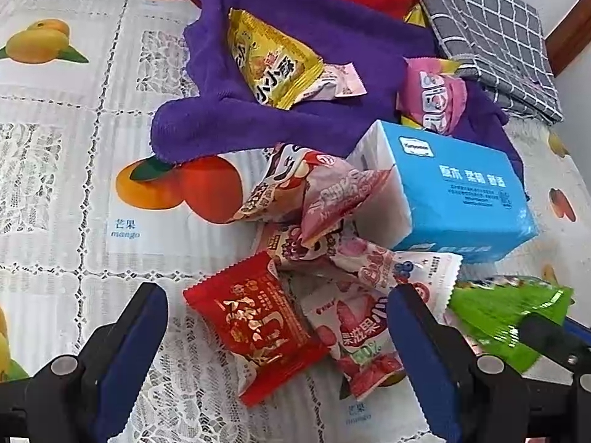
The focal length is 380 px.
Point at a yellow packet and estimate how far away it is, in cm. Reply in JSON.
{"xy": [279, 67], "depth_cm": 27.6}
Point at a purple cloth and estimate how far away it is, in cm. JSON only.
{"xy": [221, 120], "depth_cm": 24.0}
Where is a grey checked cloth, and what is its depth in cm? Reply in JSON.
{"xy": [485, 28], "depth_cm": 49.2}
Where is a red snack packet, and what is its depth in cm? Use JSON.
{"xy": [245, 303], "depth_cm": 19.2}
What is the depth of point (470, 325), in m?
0.201
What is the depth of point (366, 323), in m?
0.215
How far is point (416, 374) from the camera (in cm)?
8.5
